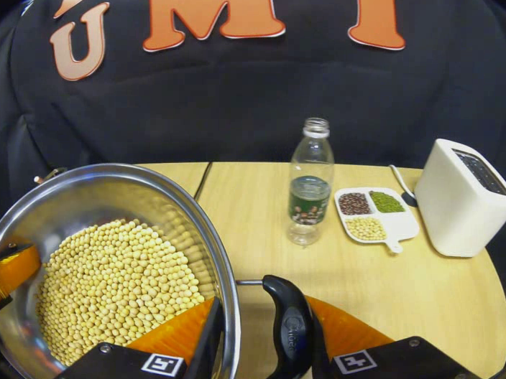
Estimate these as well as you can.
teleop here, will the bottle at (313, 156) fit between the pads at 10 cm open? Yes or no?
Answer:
yes
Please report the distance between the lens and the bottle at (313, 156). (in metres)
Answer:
about 0.263 m
